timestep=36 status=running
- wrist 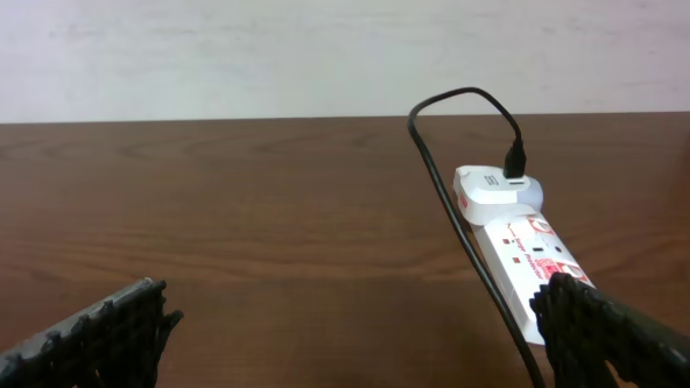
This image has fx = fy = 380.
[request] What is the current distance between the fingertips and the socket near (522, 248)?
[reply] 26.6 cm
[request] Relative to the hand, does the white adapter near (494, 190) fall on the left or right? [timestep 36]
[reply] right
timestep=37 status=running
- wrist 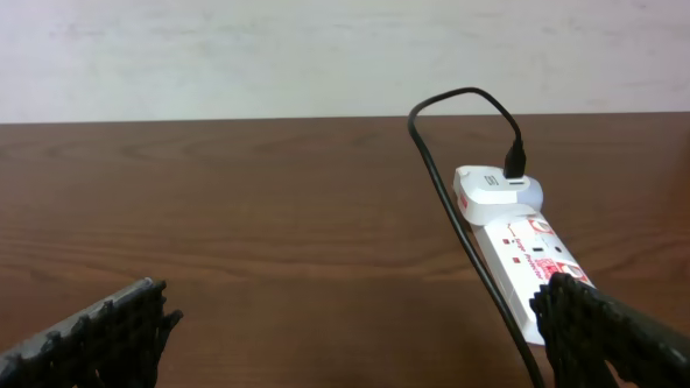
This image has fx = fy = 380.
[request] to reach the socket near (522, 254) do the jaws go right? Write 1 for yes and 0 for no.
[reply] 1
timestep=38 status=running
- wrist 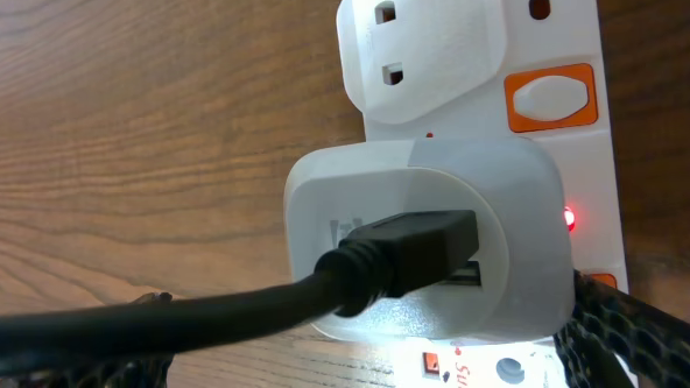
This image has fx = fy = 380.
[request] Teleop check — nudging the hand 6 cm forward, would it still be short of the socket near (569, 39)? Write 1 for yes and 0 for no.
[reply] 0
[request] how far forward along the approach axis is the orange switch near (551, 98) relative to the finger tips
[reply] 2.3 cm
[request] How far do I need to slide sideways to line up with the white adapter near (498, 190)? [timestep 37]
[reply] 13.6 cm right
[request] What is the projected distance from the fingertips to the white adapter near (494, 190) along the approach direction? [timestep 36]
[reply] 23.0 cm
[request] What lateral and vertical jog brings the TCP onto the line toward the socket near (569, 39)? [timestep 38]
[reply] 5.6 cm right, 6.3 cm up
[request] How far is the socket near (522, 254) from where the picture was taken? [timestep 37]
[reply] 30.7 cm
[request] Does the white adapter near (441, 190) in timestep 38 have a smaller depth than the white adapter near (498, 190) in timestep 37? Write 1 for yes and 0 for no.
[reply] 1
